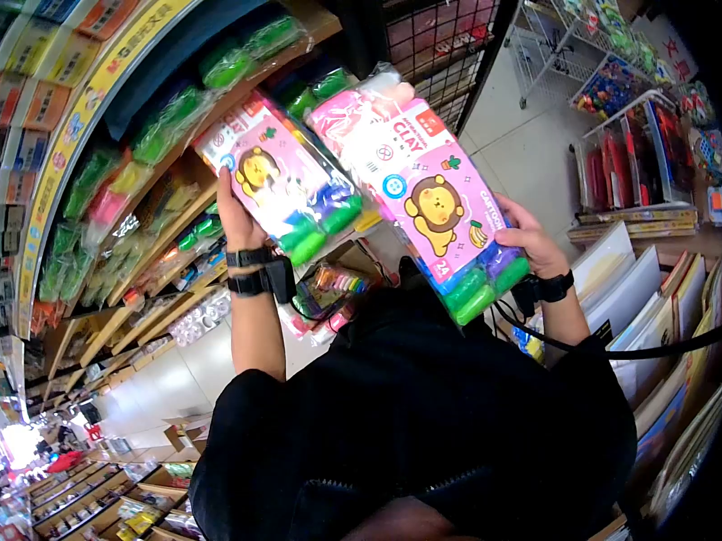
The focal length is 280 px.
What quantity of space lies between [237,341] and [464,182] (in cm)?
37.3

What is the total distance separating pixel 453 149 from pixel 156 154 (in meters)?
0.36

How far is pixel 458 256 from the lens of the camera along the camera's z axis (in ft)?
1.01

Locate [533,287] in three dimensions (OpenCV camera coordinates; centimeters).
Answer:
(25.6, 2.5, 35.3)

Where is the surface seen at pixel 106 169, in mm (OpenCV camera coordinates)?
(-312, -128, 220)

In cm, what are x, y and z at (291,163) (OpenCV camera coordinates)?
(-8.6, -13.8, 32.9)

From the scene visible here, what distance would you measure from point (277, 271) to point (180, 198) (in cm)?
26.8

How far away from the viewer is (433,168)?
288mm

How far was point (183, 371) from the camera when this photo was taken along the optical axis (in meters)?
1.98

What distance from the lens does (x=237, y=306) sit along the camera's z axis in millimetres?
375

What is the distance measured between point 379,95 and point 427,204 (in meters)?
0.14

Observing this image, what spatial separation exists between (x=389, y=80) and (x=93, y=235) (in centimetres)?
48.9

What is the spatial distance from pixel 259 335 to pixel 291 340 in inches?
21.26

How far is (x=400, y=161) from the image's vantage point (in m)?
0.28

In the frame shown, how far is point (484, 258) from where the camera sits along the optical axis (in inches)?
12.27

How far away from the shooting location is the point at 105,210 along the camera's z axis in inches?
10.63

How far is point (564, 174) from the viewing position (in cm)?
133.6

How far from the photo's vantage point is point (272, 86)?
0.39m
